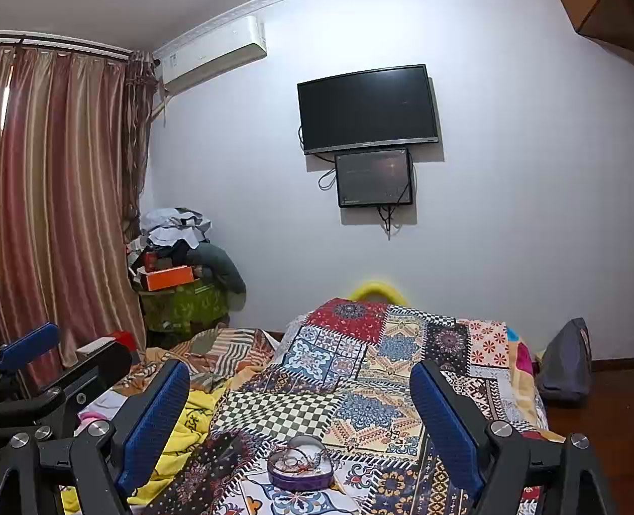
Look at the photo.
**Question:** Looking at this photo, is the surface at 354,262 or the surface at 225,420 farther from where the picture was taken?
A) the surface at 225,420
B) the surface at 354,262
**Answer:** B) the surface at 354,262

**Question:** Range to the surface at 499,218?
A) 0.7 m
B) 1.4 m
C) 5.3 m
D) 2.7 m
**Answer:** B) 1.4 m

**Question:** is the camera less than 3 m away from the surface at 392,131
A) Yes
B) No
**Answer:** A) Yes

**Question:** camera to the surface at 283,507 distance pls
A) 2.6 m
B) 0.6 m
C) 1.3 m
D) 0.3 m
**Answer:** D) 0.3 m

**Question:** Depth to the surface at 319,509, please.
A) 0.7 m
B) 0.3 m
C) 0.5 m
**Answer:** B) 0.3 m

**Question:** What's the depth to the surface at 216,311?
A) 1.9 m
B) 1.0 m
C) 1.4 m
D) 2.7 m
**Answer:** A) 1.9 m

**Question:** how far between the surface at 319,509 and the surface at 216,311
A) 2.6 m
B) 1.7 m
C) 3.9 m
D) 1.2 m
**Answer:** B) 1.7 m

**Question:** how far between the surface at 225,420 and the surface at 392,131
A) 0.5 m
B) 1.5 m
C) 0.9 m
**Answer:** B) 1.5 m

